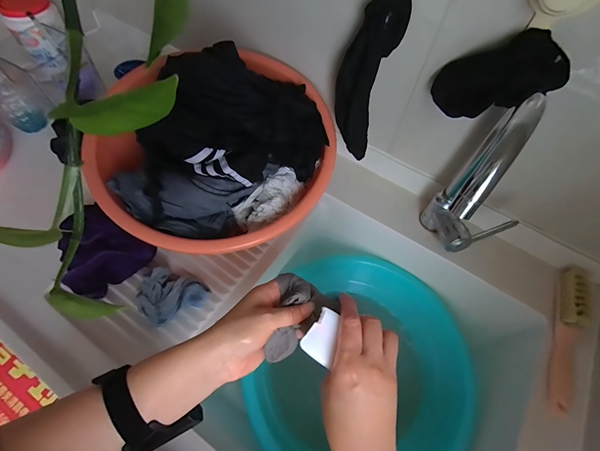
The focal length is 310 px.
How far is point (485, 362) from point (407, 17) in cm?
55.8

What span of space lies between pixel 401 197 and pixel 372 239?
11.8 cm

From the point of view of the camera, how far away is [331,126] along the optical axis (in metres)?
0.487

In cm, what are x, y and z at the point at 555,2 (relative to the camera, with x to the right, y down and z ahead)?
(23.1, -20.2, 28.1)

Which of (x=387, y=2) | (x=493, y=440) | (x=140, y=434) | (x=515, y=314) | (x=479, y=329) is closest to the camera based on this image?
(x=140, y=434)

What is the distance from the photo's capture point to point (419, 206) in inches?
22.80

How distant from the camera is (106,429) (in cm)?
28.1

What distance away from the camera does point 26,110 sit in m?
0.567

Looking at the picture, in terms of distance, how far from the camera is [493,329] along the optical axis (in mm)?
553

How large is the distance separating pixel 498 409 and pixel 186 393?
459 mm

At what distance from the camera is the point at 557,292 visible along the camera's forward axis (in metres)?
0.506

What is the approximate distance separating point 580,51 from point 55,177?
1.231 metres

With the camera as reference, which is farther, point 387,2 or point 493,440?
point 493,440

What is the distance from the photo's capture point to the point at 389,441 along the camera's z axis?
11.05 inches

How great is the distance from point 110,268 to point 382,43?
0.497 meters

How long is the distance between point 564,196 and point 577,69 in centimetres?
49.6

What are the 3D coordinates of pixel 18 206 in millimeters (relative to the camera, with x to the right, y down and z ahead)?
(-586, -40, 644)

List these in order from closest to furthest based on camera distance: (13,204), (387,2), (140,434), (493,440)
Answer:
(140,434) < (387,2) < (493,440) < (13,204)

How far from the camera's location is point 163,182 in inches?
16.64

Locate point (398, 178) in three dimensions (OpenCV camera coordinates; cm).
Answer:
(18.4, -8.7, 58.0)

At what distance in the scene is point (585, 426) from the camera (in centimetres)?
39.8

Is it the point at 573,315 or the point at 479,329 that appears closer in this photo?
the point at 573,315

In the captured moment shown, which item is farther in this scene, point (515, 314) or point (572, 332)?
point (515, 314)
